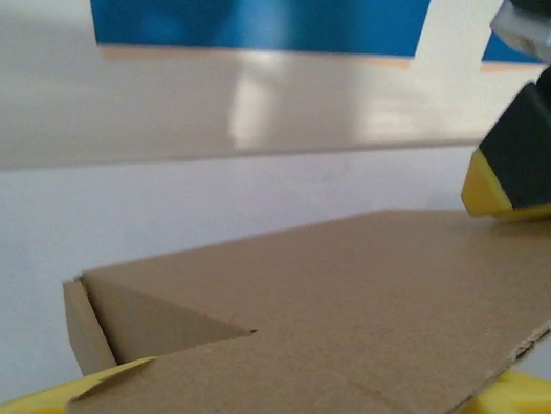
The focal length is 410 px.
Find the depth of point 13,370. [cm] Round it.
27
Tell me the distance from the camera to point 461,385. [cm] Round it.
7
For this photo, is point 283,175 or point 8,209 closer to the camera?
point 8,209
depth of point 82,161
[cm] Round it.
52
